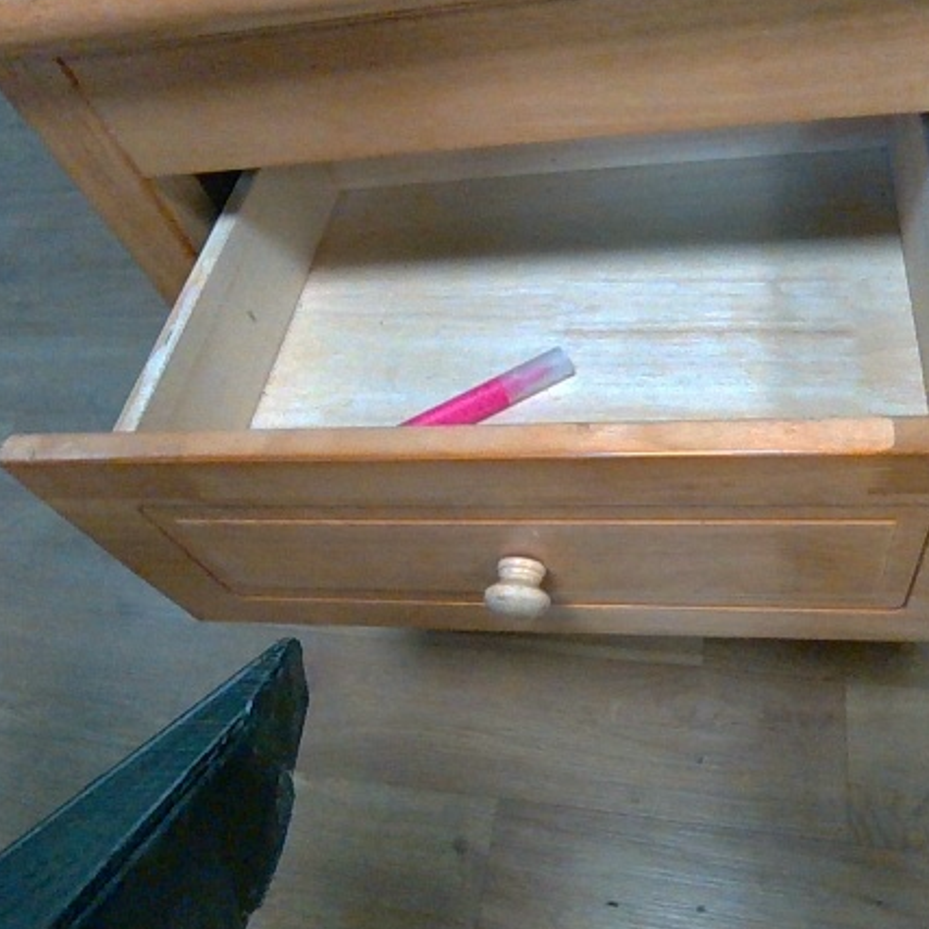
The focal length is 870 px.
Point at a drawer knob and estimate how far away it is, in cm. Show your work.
Position in the image: (518, 597)
Edges: (516, 558), (516, 616)
Apparent size = 616 - 558 = 58 px
True size ≈ 2.2 cm
Distance = focal length * true size / apparent size = 870 * 2.2 / 58 = 33.0 cm
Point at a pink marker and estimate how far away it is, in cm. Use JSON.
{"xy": [527, 379], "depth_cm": 41.4}
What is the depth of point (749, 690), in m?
0.632
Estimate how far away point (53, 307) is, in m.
1.049
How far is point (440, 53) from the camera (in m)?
0.337
